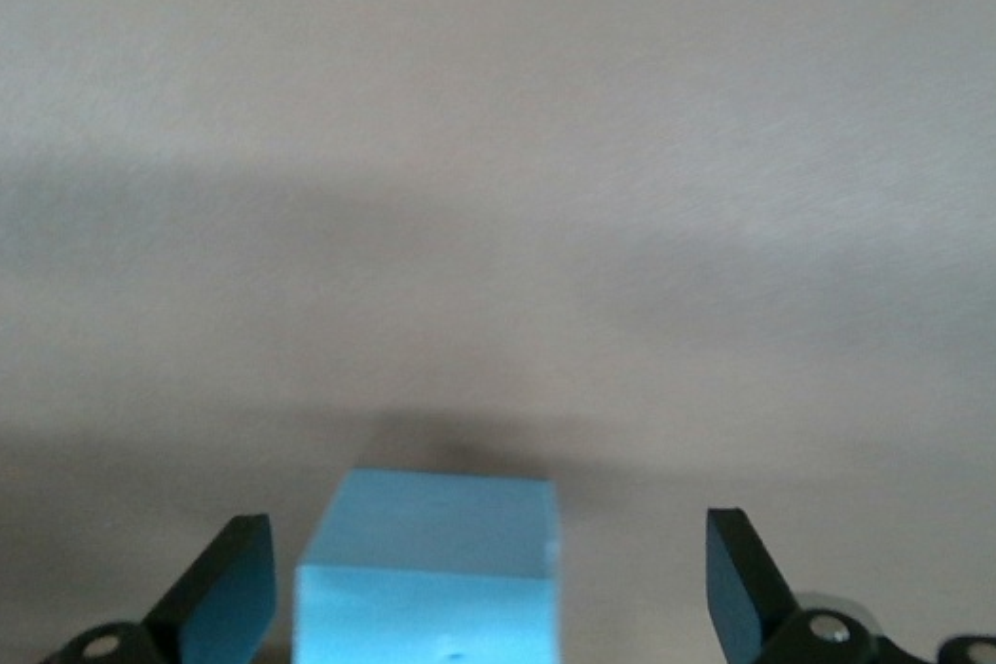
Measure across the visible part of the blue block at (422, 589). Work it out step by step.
Physical size ≈ 5.5 cm
Edge pixels: (296, 589), (556, 589)
Size in pixels = 556 − 296 = 260 px
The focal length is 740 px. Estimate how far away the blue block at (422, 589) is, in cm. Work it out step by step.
Distance = focal length × physical size ÷ size in pixels = 740 × 5.5 ÷ 260 = 15.7 cm
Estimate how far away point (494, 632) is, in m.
0.16
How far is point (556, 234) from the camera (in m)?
0.22
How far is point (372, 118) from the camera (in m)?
0.21
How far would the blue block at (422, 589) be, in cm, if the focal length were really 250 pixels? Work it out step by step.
Distance = focal length × physical size ÷ size in pixels = 250 × 5.5 ÷ 260 = 5.3 cm
